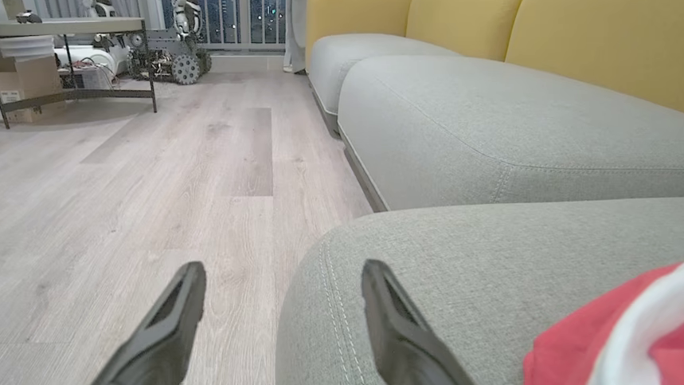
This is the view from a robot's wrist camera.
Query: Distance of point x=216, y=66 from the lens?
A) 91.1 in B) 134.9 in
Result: B
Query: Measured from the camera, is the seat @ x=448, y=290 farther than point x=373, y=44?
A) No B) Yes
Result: A
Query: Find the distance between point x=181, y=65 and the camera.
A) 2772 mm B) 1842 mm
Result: A
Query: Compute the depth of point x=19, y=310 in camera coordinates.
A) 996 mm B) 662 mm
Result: B
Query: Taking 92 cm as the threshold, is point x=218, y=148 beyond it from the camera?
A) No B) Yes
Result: B
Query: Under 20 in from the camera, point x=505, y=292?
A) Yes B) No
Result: A
